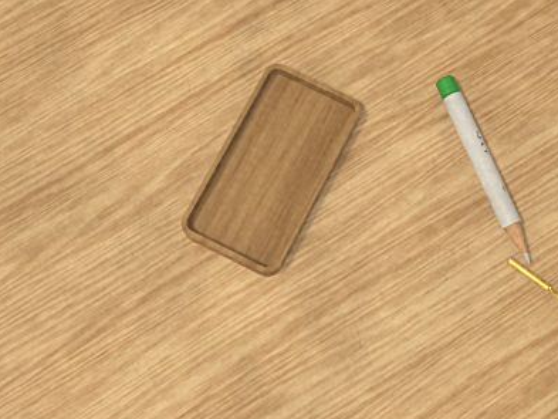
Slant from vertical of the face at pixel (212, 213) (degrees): 90
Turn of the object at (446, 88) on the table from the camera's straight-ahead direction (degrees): 17
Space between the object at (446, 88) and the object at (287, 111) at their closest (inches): 1.8
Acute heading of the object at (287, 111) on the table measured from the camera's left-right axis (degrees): 63
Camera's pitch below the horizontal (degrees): 74
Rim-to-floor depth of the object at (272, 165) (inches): 0.3
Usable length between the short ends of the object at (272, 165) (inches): 4.0
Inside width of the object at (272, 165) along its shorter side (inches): 2.0
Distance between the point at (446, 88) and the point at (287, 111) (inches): 3.4
